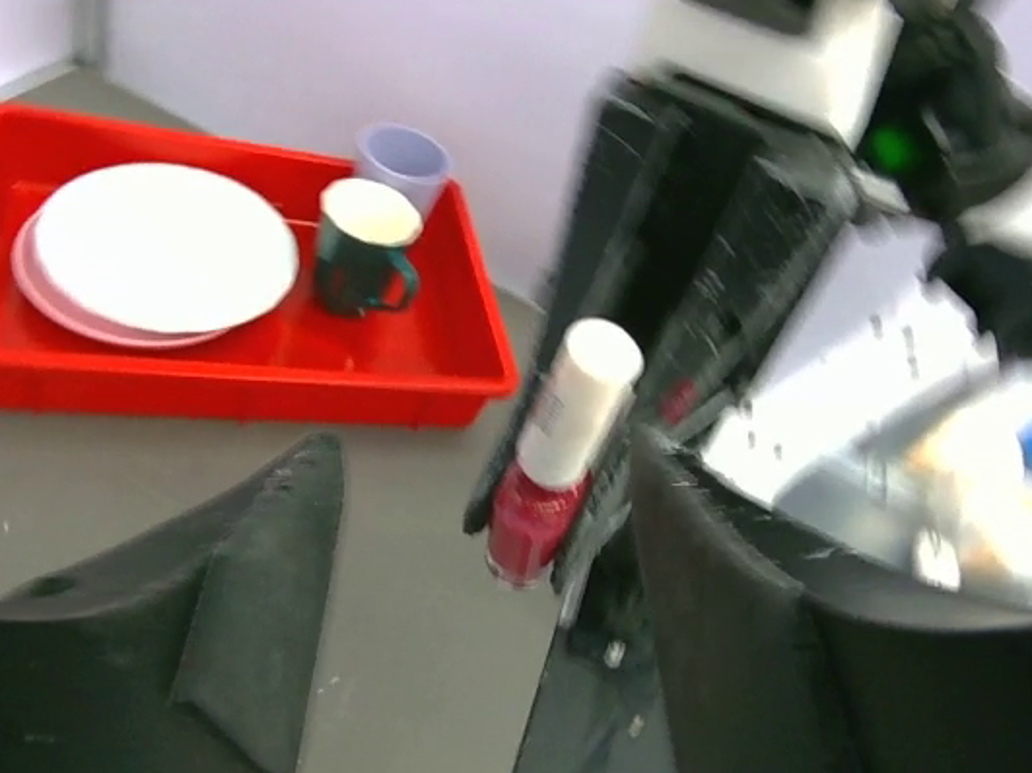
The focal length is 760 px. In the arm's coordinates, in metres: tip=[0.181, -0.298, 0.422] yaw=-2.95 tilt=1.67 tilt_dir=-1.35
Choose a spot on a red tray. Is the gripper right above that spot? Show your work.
Red tray: pixel (199, 381)
Spot straight below the gripper: below the picture
Error right in the picture ≈ -0.107 m
Error up in the picture ≈ 0.280 m
Picture right, in the arm's axes = (cos(yaw), sin(yaw)) = (cos(-2.95), sin(-2.95)) = (-0.982, -0.190)
Picture up, in the arm's axes = (-sin(yaw), cos(yaw)) = (0.190, -0.982)
Move = error right × picture right + error up × picture up = -0.107 × (-0.982, -0.190) + 0.280 × (0.190, -0.982) = (0.158, -0.255) m
New position = tip + move = (0.181, -0.298) + (0.158, -0.255) = (0.339, -0.553) m
Length of the move = √(0.158² + (-0.255)²) = 0.300 m
Lined up (within 0.02 m)? 0.300 ≥ 0.02, so no
